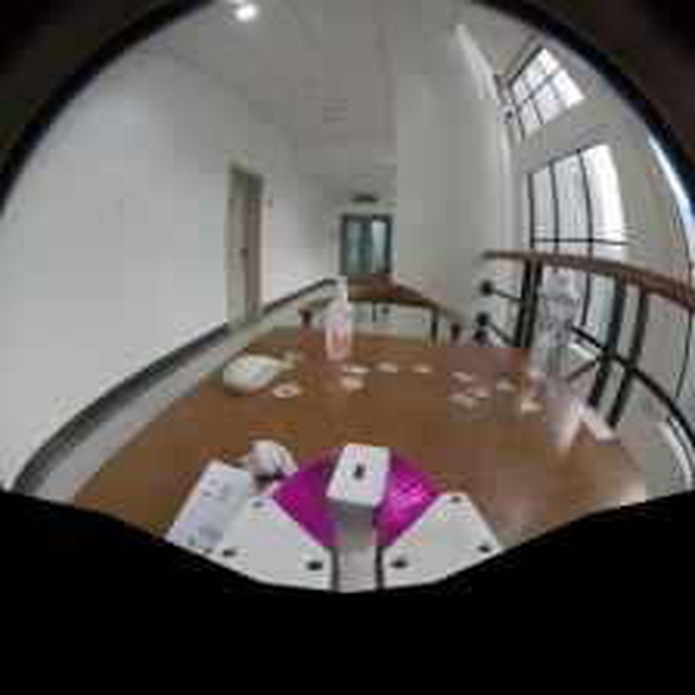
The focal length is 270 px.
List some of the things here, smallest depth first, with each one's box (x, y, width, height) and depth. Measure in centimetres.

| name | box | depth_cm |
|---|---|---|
| white power strip | [168, 459, 90, 96] | 15.9 |
| clear plastic bottle | [521, 276, 59, 134] | 35.4 |
| small paper sticker | [273, 382, 28, 15] | 38.5 |
| small paper sticker | [341, 375, 22, 16] | 41.3 |
| clear plastic bottle | [326, 276, 28, 84] | 46.0 |
| wooden chair | [298, 279, 167, 62] | 116.9 |

